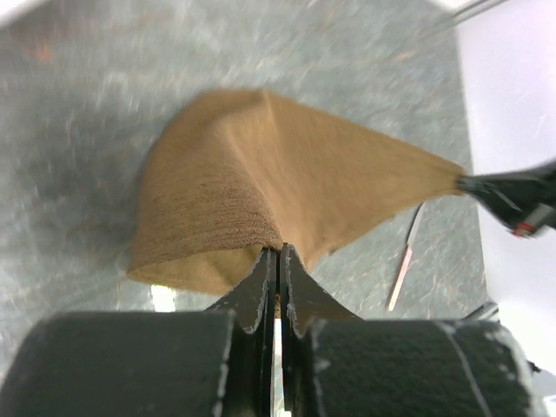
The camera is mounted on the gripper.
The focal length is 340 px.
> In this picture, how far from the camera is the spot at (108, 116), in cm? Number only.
31.0
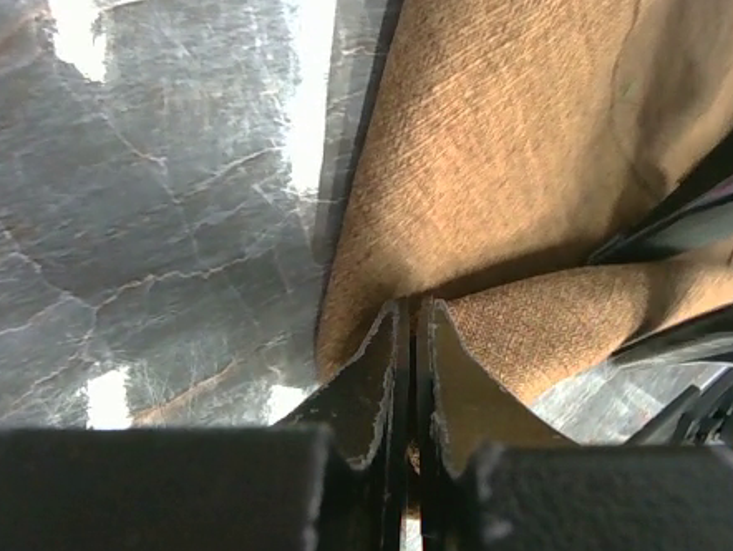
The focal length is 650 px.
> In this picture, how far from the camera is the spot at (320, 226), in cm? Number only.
13.4
